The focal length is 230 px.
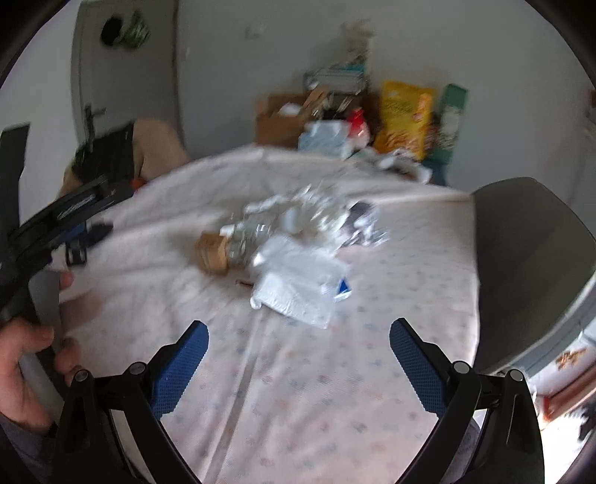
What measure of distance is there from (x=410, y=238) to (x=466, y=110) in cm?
82.9

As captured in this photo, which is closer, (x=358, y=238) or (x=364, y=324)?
(x=364, y=324)

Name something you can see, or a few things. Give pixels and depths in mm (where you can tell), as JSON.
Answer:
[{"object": "clear plastic wrapper", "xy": [298, 286]}, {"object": "pale patterned cloth", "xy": [353, 353], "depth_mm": 194}, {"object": "cardboard box", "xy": [279, 118], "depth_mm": 617}, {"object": "bench", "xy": [298, 390], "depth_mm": 168}, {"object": "grey chair", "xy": [529, 274]}, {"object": "yellow bag", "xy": [405, 115], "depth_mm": 624}]

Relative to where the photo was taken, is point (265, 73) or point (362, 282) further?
point (265, 73)

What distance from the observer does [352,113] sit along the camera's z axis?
635 mm

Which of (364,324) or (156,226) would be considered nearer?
(364,324)

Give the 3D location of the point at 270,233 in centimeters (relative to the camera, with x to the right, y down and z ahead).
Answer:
(-3.4, -2.6, 28.5)

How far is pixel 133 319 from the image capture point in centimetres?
20.4

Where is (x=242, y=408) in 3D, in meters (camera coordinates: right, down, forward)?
(-0.045, 0.126, 0.152)

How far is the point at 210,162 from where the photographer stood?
56.4 cm

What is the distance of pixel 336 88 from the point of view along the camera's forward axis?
74.8 centimetres

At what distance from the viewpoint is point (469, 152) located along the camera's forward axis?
704mm

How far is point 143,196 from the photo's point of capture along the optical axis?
42.1 centimetres

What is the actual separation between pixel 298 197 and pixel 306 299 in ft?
0.455

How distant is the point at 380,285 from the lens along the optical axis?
10.13 inches

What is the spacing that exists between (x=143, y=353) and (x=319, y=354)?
17.7cm

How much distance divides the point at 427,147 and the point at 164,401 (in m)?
0.989

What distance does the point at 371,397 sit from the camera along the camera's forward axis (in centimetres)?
16.1
